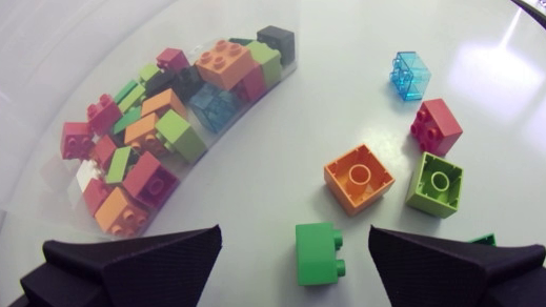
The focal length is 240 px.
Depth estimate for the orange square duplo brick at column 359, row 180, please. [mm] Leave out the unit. 147
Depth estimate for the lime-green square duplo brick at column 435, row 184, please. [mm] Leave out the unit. 140
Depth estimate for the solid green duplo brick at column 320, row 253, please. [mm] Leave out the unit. 112
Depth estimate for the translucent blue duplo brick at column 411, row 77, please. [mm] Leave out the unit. 163
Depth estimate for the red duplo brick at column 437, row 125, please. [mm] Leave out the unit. 138
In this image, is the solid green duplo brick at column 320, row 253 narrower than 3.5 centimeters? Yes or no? yes
